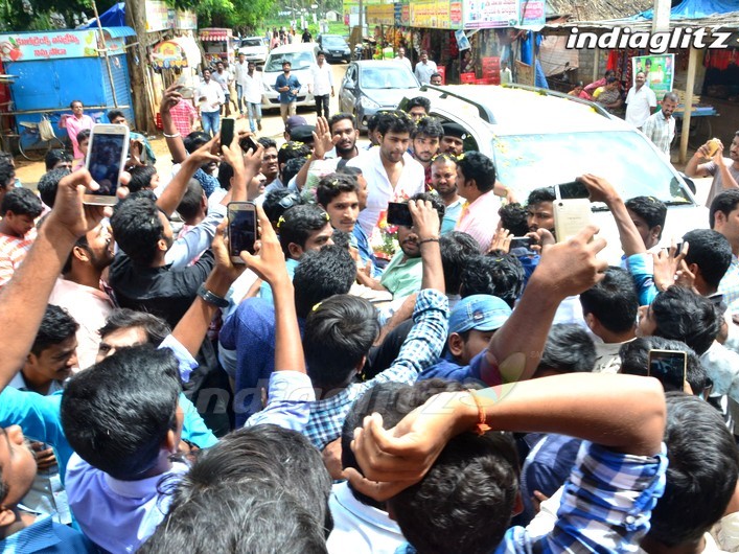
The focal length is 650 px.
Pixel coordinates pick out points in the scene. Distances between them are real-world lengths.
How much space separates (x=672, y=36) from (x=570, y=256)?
10.7 m

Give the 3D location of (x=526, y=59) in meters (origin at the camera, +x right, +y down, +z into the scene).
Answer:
(4.15, -5.76, 17.02)

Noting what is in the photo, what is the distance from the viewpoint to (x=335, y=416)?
2044 millimetres

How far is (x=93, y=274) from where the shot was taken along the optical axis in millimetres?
3079

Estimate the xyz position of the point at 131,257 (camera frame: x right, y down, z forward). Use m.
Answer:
(-1.07, -0.09, 2.91)

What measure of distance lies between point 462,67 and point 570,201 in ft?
64.3

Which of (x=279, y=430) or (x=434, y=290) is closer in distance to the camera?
(x=279, y=430)

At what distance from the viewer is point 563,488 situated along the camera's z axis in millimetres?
1302

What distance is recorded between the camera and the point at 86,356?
2.77 metres

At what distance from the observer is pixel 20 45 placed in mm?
13972

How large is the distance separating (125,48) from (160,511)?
16.4m

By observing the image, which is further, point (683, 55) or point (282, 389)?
point (683, 55)

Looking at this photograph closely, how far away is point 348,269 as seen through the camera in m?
2.67

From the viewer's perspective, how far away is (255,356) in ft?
8.19

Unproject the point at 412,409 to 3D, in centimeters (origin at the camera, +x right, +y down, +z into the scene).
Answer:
(9, 28, 136)

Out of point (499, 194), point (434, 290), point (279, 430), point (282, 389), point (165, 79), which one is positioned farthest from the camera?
point (165, 79)

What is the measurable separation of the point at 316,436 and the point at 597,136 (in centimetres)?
434

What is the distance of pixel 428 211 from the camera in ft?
8.36

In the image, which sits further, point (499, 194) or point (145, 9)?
point (145, 9)

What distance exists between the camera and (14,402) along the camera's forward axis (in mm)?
2065

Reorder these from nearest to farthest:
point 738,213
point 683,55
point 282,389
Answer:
point 282,389
point 738,213
point 683,55

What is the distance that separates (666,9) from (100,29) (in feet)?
36.9

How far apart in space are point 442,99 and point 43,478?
5.72 m
